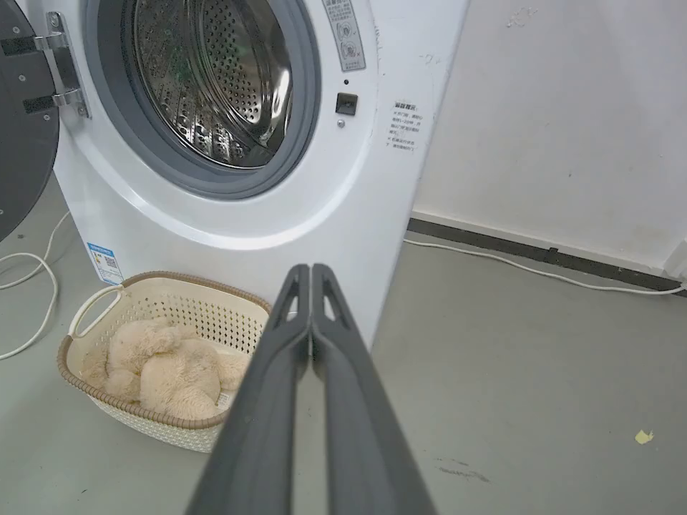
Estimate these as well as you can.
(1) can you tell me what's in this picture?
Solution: a gripper points toward a white front-loading washing machine, with a basket holding a fluffy cream-coloured plush item on the grey floor in front of it.
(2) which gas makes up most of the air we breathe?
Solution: nitrogen
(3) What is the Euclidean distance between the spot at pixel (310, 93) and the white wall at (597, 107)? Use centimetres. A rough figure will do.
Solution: 70
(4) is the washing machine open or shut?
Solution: it's open
